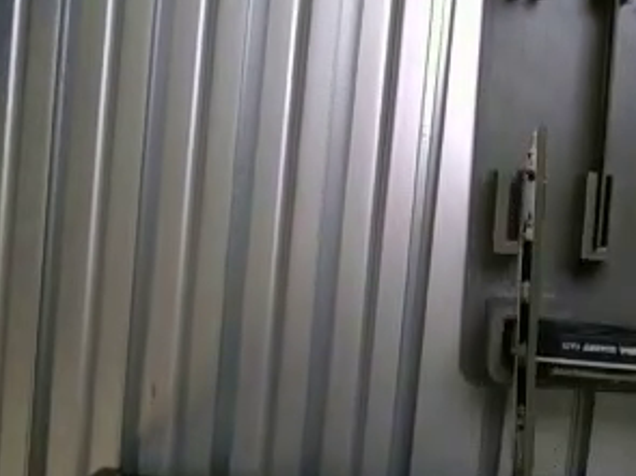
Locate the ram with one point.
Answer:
(522, 300)

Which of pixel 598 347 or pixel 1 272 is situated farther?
pixel 1 272

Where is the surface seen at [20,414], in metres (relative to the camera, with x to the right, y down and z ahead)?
(-0.128, 0.077, 0.389)

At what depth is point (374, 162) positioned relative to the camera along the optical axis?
1.214 ft

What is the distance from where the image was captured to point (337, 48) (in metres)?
0.373

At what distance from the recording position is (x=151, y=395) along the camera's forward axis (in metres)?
0.382

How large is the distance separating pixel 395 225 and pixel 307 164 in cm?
4.6

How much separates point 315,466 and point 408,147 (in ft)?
0.477

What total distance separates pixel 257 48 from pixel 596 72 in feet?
0.480

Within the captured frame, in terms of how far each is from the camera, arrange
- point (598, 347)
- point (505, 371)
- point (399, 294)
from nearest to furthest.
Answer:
point (598, 347) → point (505, 371) → point (399, 294)

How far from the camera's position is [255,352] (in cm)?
37.7

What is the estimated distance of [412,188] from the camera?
36.8 cm

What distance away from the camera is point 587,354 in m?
0.286

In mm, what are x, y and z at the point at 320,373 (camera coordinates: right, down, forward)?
(2, 59, 374)

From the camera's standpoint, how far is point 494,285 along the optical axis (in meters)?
0.359

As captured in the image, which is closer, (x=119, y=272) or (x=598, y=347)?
(x=598, y=347)

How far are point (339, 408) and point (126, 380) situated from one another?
9.3 cm

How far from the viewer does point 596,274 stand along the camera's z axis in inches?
13.82
